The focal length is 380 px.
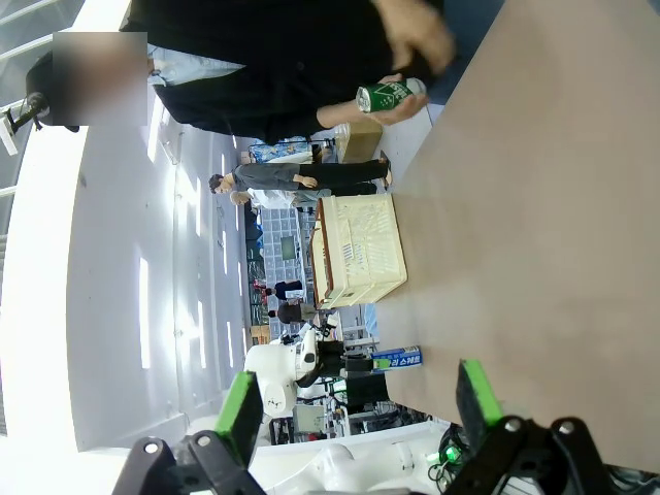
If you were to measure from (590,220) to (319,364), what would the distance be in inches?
24.03

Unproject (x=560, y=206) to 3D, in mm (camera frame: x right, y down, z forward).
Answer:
(293, -65, 390)

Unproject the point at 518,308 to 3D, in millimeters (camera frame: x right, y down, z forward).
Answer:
(301, 74, 513)

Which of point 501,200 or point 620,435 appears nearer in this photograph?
point 620,435

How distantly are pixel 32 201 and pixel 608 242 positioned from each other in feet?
12.288

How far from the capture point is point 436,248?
0.843 meters

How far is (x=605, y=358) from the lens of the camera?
31.8 cm

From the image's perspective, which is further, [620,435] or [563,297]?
[563,297]

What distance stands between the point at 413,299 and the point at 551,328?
1.998 ft

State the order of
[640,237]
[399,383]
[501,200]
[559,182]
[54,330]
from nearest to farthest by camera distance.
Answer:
[640,237]
[559,182]
[501,200]
[399,383]
[54,330]

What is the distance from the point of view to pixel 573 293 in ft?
1.240

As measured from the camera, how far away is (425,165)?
83.8cm

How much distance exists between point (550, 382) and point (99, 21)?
5.024 metres

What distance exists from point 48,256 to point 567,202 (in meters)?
3.397

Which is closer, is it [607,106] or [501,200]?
[607,106]

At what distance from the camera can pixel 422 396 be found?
98.2 cm

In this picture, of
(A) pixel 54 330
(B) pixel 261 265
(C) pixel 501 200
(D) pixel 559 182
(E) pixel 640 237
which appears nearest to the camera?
(E) pixel 640 237

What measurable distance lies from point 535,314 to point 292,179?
160.63 inches

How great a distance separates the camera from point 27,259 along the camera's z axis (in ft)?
8.157

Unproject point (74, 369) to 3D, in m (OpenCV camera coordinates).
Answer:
(-2.095, 0.933, 2.623)

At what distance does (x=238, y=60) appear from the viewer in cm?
69.7

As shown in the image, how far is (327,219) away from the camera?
1.003 metres

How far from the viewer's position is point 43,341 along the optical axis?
2.387 m
